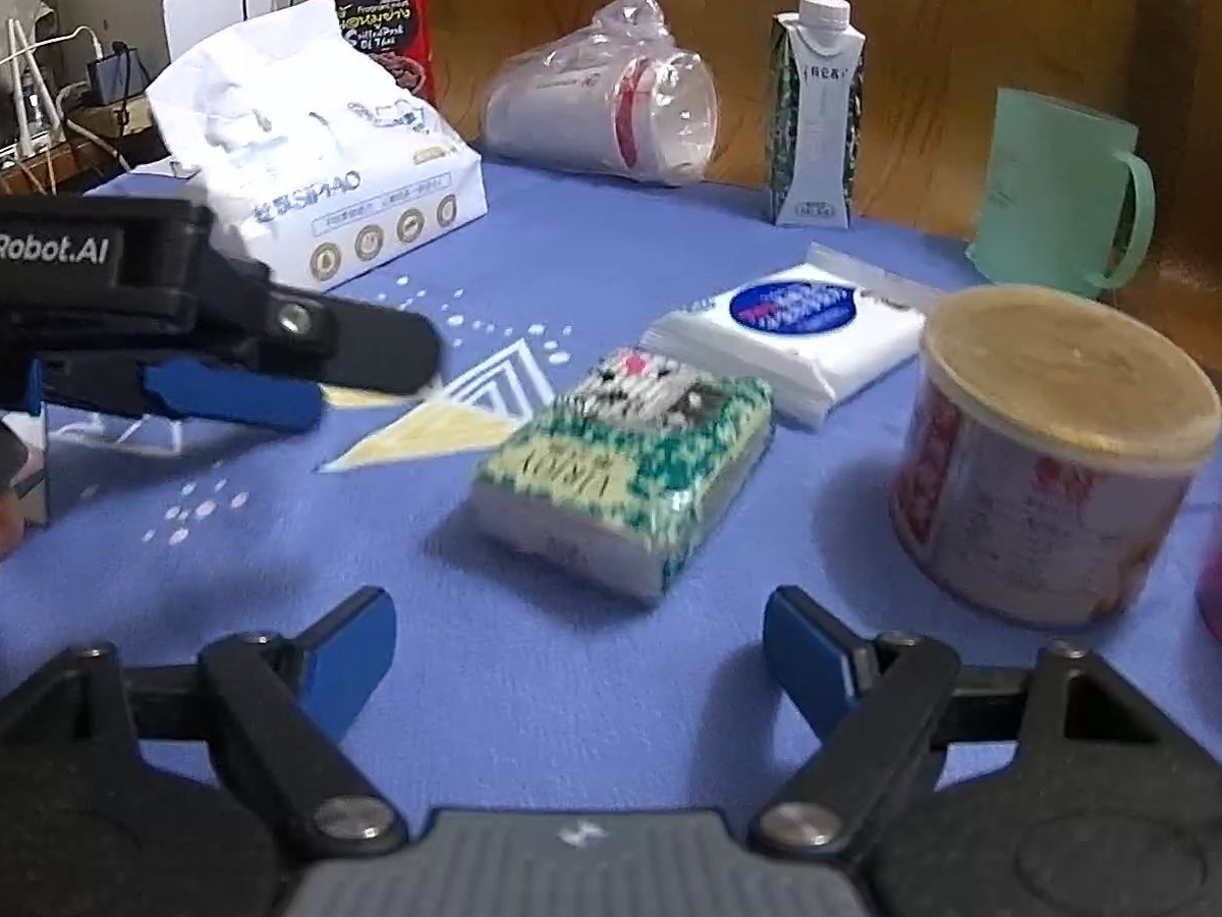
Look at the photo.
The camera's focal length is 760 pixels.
- Is the green-patterned tissue pack too wide to fit between the fingers when they open to 2.2 cm? (yes/no)
= yes
- Image-space vertical direction needed to move the round tin near [1055, 449] onto the carton near [813, 112]: up or down?
= up
- Is the green-patterned tissue pack a place that the blue label reaches by moving closer to the camera or farther from the camera?
= closer
- Which side of the image would the round tin near [1055, 449] move toward on its way to the blue label, the left or the right?
= left
- relative to the green mug, is the green-patterned tissue pack left or right in the picture?
= left
- i need to know: does the green mug go farther from the camera or closer to the camera when it's moved to the green-patterned tissue pack?
= closer
